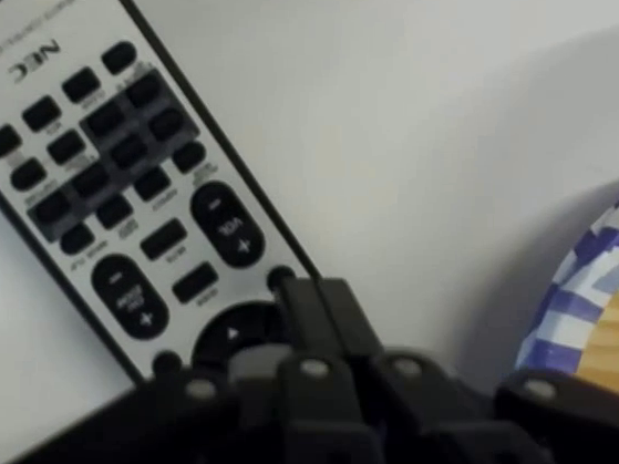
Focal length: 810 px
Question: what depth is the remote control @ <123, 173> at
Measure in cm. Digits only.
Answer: 17.7

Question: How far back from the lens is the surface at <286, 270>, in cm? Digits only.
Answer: 19.0

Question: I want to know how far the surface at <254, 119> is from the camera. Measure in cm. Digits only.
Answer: 20.6

